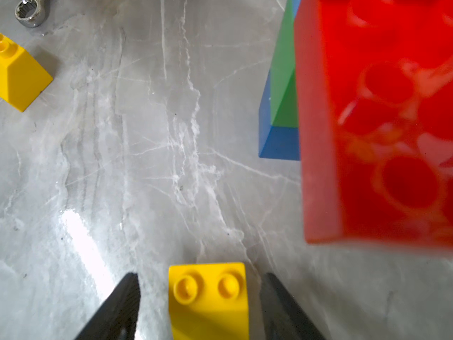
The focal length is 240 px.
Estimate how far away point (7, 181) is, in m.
0.152
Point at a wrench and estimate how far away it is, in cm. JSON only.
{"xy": [29, 13], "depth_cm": 20.1}
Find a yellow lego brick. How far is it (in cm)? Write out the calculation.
Position in the image: (208, 288)
Edge pixels: (168, 307), (248, 305)
Size in the image = sqrt((248 - 168)^2 + (307 - 305)^2) = 80 px
Actual size: about 3.1 cm
Depth = focal length * actual size / size in the image = 240 * 3.1 / 80 = 9.3 cm
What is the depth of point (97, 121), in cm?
16.2
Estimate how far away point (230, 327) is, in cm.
9.5
